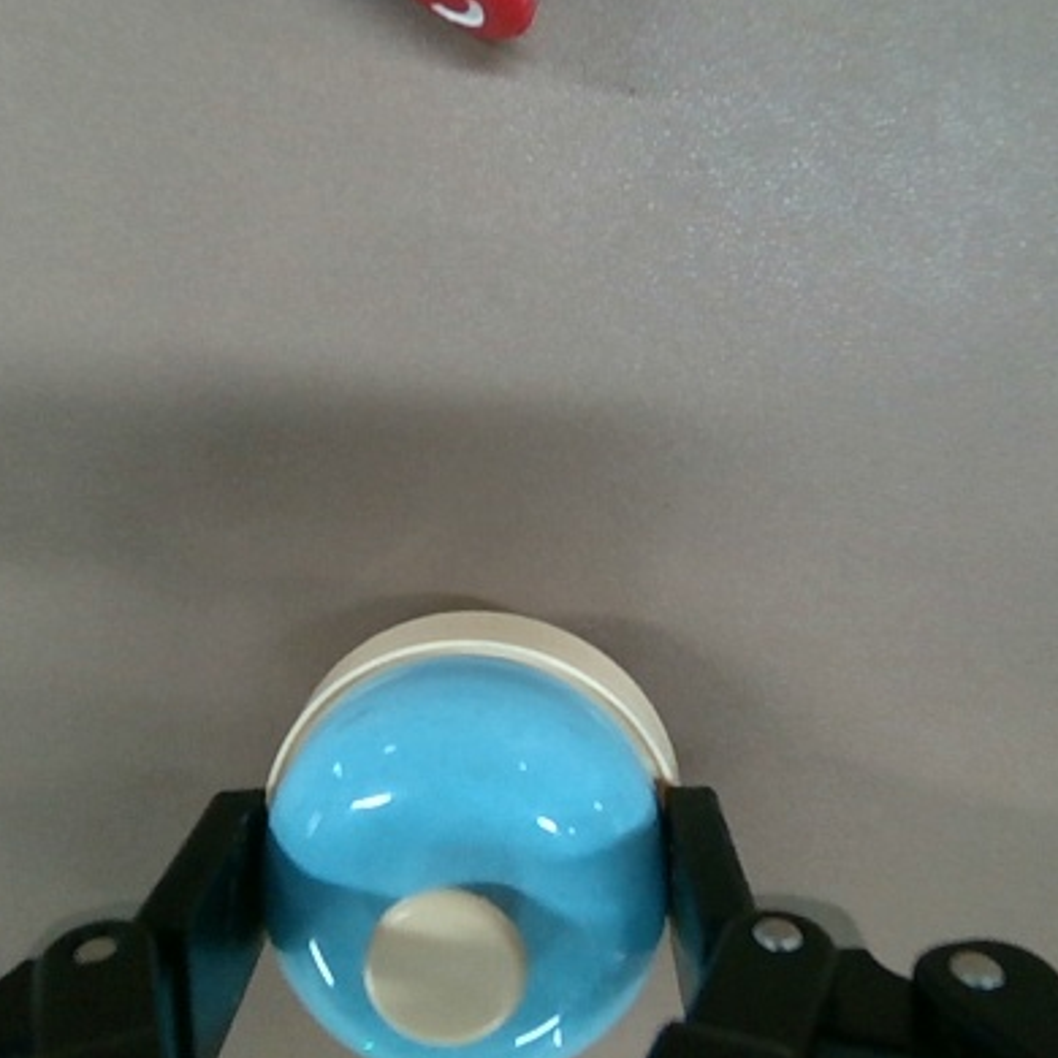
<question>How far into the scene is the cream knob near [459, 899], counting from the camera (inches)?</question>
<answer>4.9 inches</answer>
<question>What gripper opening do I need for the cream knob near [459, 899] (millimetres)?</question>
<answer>19 millimetres</answer>
